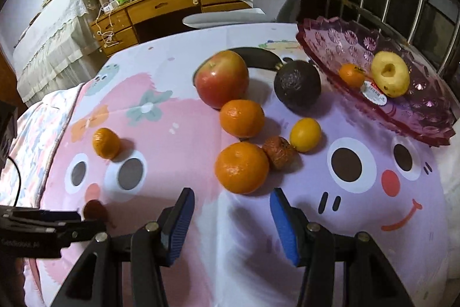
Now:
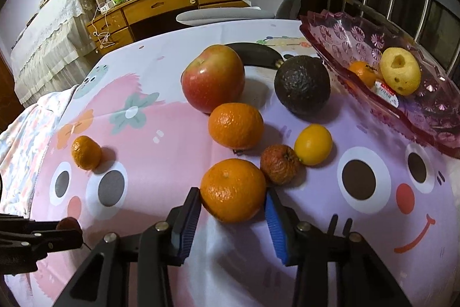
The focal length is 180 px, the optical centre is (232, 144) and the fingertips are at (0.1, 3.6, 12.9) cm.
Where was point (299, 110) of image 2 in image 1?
[294, 106]
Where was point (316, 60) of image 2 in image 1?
[309, 64]
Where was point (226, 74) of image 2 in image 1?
[234, 75]
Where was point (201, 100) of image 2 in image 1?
[212, 97]
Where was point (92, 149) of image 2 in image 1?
[113, 139]
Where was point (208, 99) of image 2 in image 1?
[219, 96]
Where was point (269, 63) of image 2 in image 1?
[269, 66]
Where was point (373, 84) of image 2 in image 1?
[362, 83]
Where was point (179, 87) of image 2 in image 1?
[191, 86]
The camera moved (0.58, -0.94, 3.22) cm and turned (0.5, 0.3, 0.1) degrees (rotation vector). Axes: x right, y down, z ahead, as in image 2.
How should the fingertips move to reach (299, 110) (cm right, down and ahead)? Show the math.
Match in image 1: (294, 106)
Lens distortion: small
With the camera's turn undone = (294, 106) rotated by (-0.5, -0.3, -0.1) degrees = (293, 108)
Disparity in x = 293 - 299 = -6 px, too small to triangulate
Depth by eye ~ 15.0 cm
Right of the camera ~ 6.0 cm
Down from the camera ~ -3.1 cm
From the fingertips = (right, down, depth) - fingertips = (6.0, -3.1, 15.0) - (0.1, 3.6, 12.9) = (5.9, -6.7, 2.1) cm
Would closing now pinch that exact spot? no
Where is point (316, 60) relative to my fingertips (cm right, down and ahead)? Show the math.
Match in image 1: (309, 64)
Lens distortion: too large to triangulate
Depth by eye ~ 14.1 cm
Right of the camera ~ 7.9 cm
Down from the camera ~ -7.9 cm
From the fingertips = (right, down, depth) - fingertips = (7.9, -7.9, 14.1) - (0.1, 3.6, 12.9) = (7.8, -11.5, 1.2) cm
Would closing now pinch that exact spot? no
